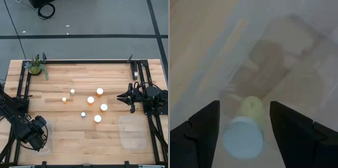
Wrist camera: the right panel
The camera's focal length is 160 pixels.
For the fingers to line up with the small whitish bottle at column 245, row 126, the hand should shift 0.3 cm left.
